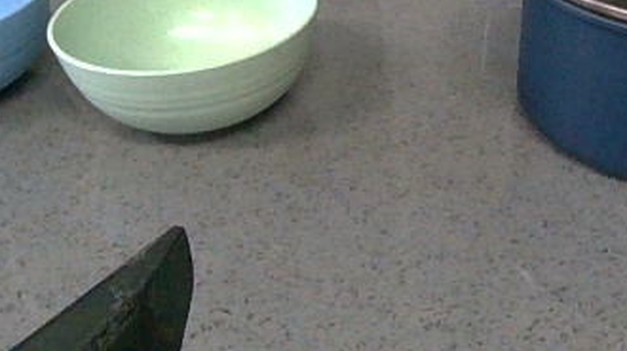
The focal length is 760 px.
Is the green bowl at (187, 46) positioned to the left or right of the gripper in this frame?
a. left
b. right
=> a.
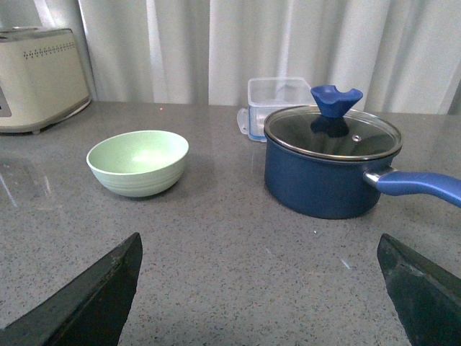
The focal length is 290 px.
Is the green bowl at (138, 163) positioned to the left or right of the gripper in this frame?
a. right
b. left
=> b.
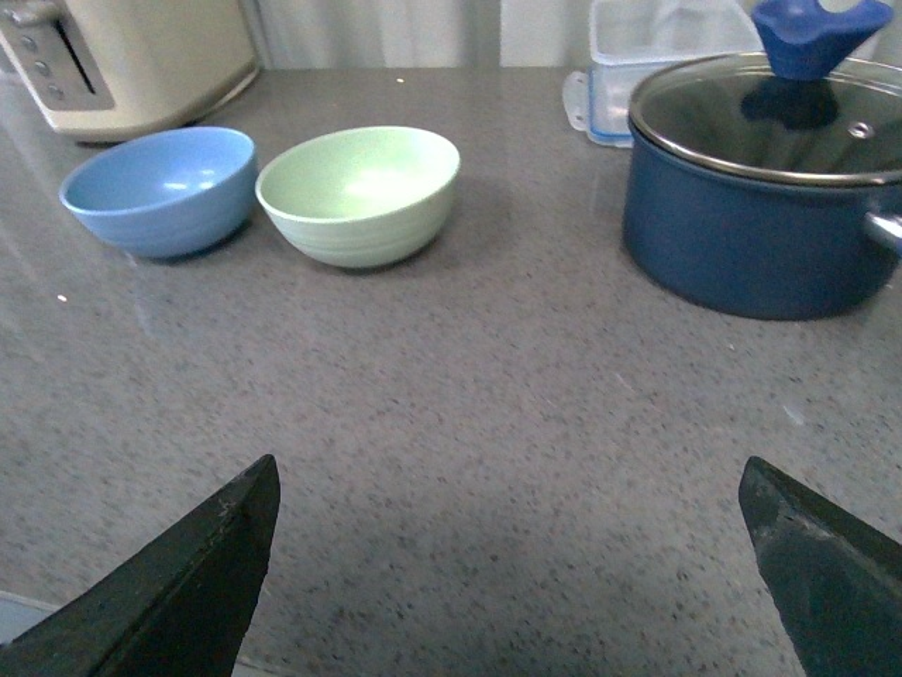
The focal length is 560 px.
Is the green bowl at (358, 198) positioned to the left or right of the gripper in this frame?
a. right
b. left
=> b.
